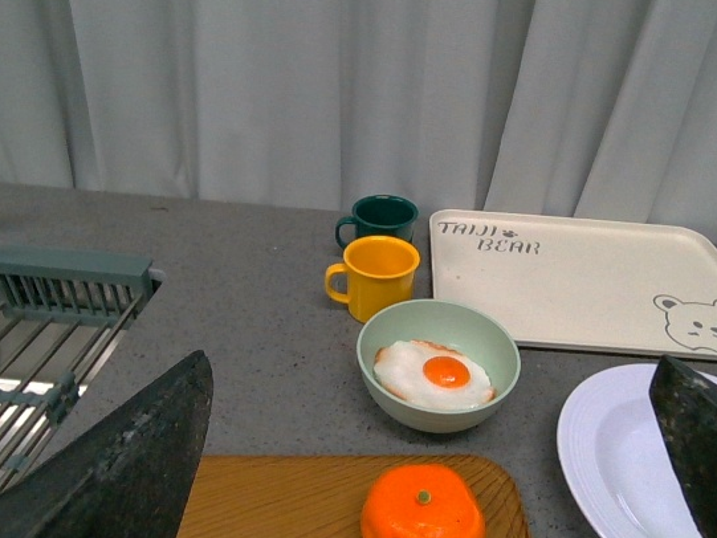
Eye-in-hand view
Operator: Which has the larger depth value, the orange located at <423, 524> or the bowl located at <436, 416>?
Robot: the bowl
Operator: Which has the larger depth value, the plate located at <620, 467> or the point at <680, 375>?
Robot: the plate located at <620, 467>
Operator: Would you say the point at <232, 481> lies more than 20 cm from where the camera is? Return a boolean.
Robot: true
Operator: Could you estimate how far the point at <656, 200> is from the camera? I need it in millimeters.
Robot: around 702 mm
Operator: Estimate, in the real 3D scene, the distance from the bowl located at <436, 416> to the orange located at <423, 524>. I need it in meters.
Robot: around 0.098 m
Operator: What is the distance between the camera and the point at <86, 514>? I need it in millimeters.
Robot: around 65 mm
